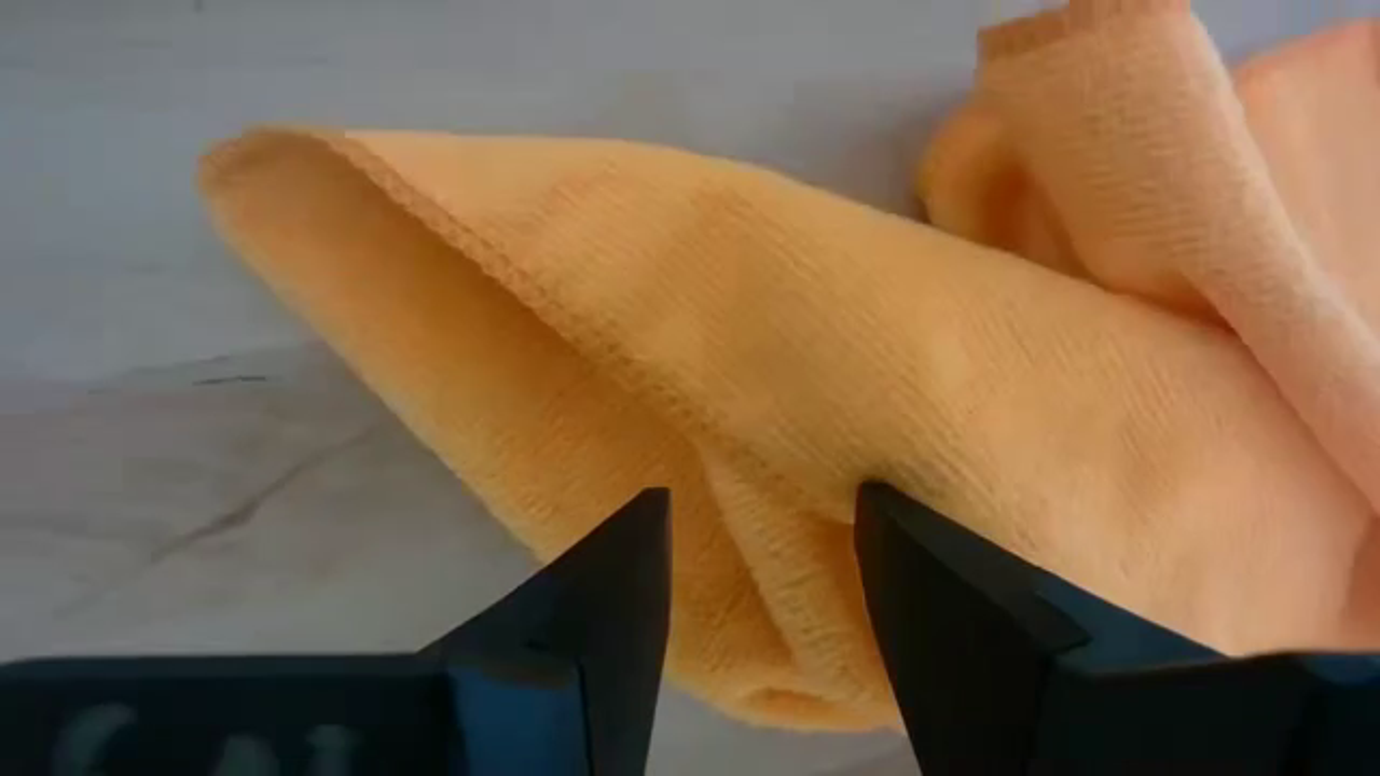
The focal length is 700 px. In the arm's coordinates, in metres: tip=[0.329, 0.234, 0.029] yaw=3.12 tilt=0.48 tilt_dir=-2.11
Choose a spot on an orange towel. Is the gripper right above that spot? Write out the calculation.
Orange towel: at (626, 313)
Where the gripper would land: (756, 515)
Gap right in the picture ≈ -0.022 m
Gap up in the picture ≈ 0.032 m
Picture right, in the arm's axes = (cos(yaw), sin(yaw)) = (cos(3.12), sin(3.12)) = (-1.000, 0.022)
Picture up, in the arm's axes = (-sin(yaw), cos(yaw)) = (-0.022, -1.000)
Move = gap right × picture right + gap up × picture up = -0.022 × (-1.000, 0.022) + 0.032 × (-0.022, -1.000) = (0.021, -0.032) m
Target = tip + move = (0.329, 0.234) + (0.021, -0.032) = (0.350, 0.202) m
Length of the move = √(0.021² + (-0.032)²) = 0.038 m
Lined up (within 0.02 m)? 0.038 ≥ 0.02, so no
